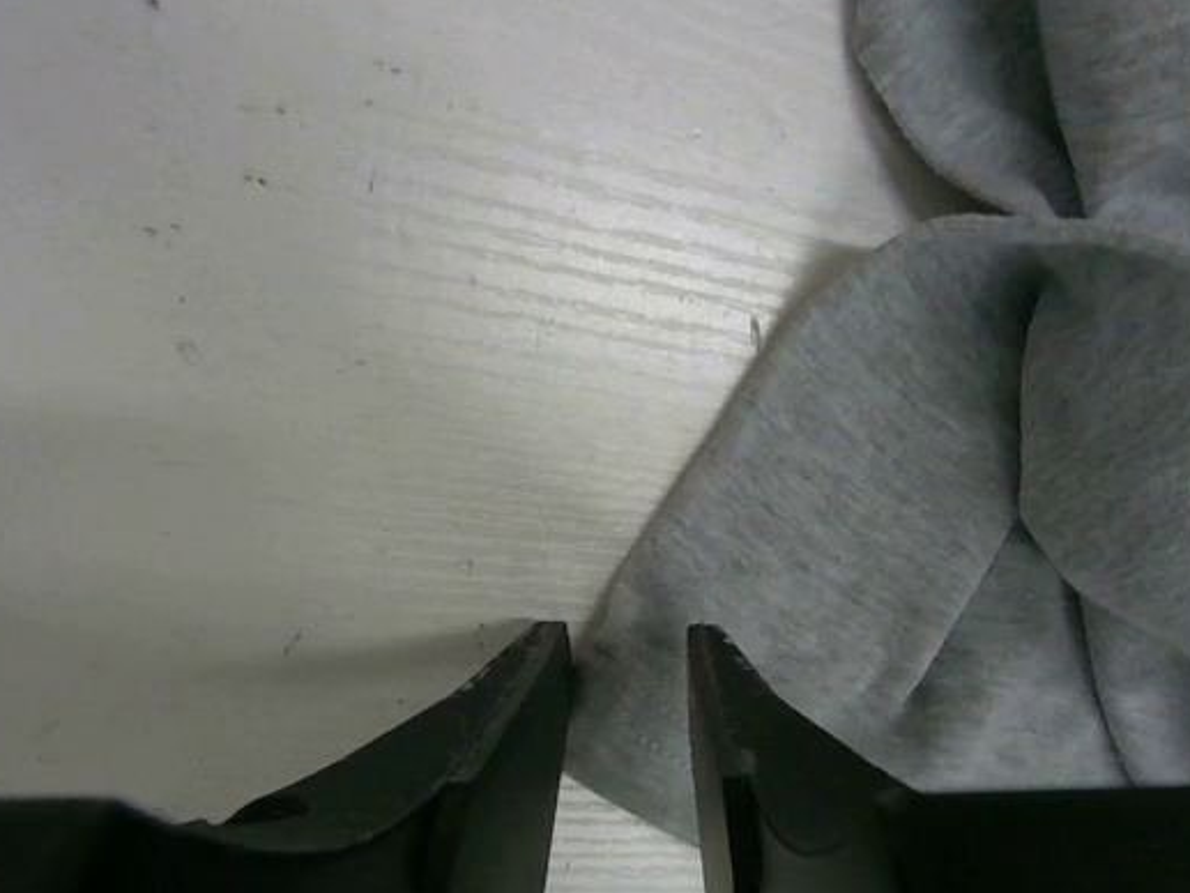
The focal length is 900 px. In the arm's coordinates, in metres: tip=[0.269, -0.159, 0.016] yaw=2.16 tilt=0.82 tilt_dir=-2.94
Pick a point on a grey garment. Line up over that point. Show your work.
Grey garment: at (1043, 514)
Spot straight below the gripper: (610, 636)
Error right in the image ≈ 0.079 m
Error up in the image ≈ 0.018 m
Image right, in the arm's axes = (cos(yaw), sin(yaw)) = (cos(2.16), sin(2.16)) = (-0.556, 0.831)
Image up, in the arm's axes = (-sin(yaw), cos(yaw)) = (-0.831, -0.556)
Move = error right × image right + error up × image up = 0.079 × (-0.556, 0.831) + 0.018 × (-0.831, -0.556) = (-0.059, 0.056) m
New position = tip + move = (0.269, -0.159) + (-0.059, 0.056) = (0.210, -0.103) m
Distance to move = √((-0.059)² + 0.056²) = 0.081 m
Lined up before moving (within 0.02 m)? 0.081 ≥ 0.02, so no
